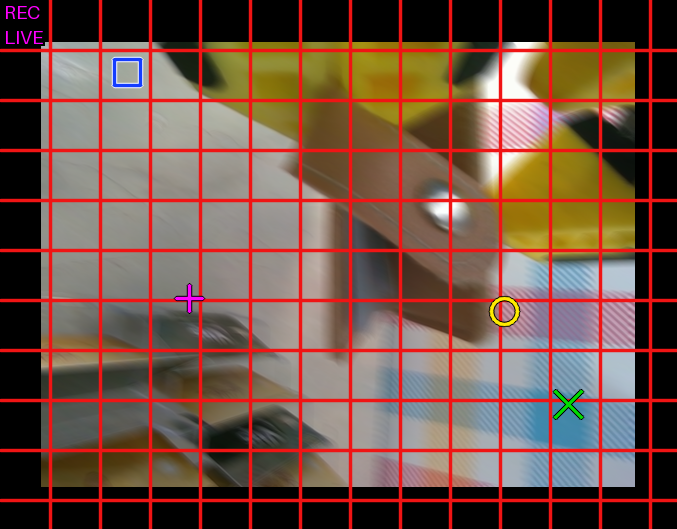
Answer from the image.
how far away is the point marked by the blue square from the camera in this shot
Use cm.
20.7 centimeters.

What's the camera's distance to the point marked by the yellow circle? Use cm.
65.3 centimeters.

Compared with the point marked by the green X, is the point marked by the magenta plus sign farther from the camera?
No.

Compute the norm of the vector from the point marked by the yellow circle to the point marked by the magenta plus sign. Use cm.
56.7 centimeters.

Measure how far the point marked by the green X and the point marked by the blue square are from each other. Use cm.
72.4 centimeters.

